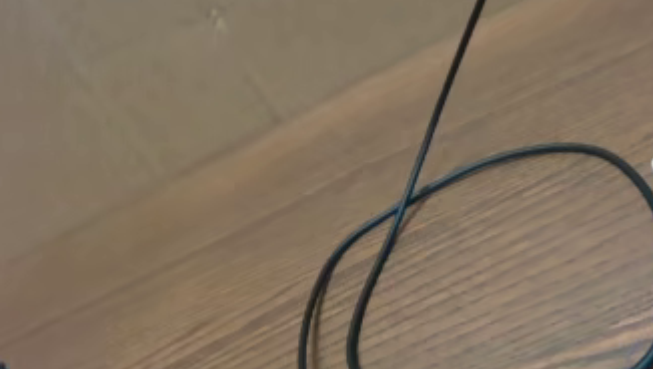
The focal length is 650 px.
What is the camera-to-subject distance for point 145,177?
696mm

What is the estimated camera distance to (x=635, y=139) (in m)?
0.353

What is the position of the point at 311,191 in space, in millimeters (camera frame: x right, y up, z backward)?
(-11, -5, -505)

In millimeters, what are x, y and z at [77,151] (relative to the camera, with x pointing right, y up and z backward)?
(-257, 35, -684)

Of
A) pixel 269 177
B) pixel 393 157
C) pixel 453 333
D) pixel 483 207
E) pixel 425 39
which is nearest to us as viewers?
pixel 453 333

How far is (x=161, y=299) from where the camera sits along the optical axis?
50.3 centimetres

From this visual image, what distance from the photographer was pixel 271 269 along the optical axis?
1.480 feet

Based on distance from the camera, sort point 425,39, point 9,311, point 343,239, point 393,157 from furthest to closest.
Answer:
point 9,311
point 425,39
point 393,157
point 343,239

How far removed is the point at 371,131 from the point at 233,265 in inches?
6.07

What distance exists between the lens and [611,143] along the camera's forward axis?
362mm

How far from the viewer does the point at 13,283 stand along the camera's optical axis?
0.696 meters

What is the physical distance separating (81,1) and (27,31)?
0.064 m

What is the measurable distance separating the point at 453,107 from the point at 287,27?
7.67 inches

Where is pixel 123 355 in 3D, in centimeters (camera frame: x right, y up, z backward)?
(-14.2, -12.0, -46.7)

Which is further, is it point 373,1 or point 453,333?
point 373,1

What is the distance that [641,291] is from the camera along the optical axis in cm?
27.7

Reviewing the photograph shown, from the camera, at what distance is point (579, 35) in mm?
469

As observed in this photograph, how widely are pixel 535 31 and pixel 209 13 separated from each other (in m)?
0.291

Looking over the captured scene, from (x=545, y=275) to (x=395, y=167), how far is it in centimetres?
17.4

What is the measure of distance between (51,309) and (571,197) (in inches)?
18.33

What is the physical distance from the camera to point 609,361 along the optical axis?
0.261 m

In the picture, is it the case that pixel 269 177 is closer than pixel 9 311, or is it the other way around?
pixel 269 177

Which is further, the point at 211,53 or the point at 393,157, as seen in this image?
the point at 211,53
